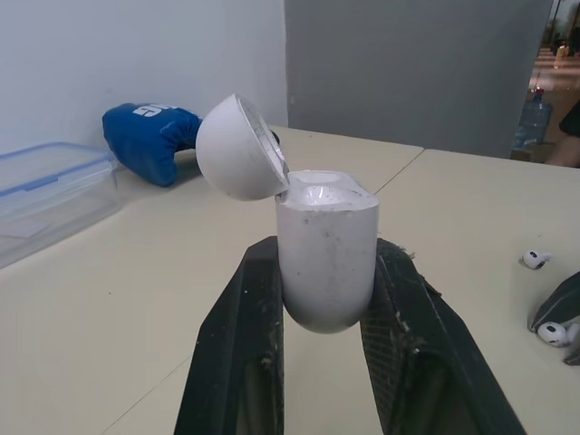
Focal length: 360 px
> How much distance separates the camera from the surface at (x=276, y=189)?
7.3 cm
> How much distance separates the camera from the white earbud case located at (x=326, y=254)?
6.8 cm
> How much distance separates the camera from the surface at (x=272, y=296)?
6.7 cm
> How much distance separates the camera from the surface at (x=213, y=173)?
7.3 cm
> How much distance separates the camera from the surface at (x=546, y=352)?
22.6 cm
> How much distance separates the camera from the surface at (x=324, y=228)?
6.7 cm
